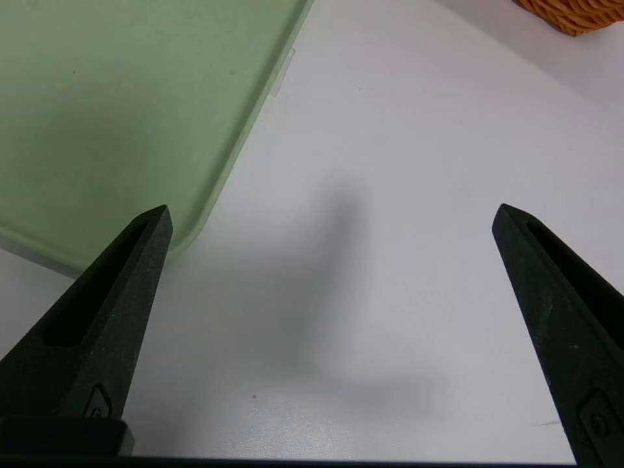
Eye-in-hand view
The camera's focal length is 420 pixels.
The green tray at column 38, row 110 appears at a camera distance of 16.0 cm.
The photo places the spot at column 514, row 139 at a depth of 25.1 cm.
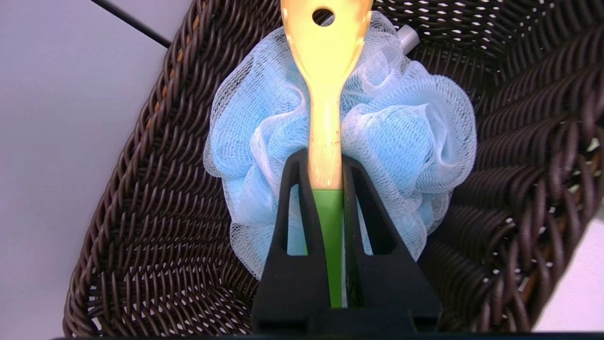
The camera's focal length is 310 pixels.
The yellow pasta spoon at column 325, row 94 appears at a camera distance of 14.5 cm.
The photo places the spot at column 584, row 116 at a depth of 9.7 cm.
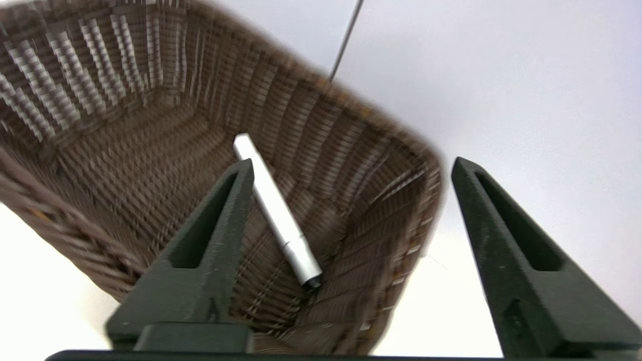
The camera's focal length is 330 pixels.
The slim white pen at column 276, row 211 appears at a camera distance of 26.4 cm.
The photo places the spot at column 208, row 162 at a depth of 29.4 cm.
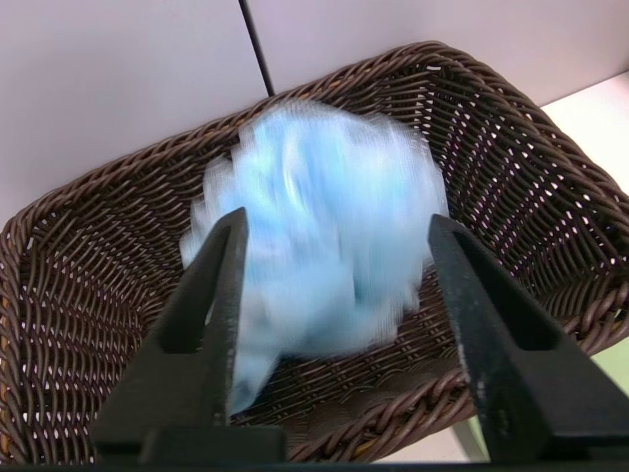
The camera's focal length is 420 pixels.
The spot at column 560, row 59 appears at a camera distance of 33.4 cm.
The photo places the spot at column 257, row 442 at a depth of 6.2 cm.
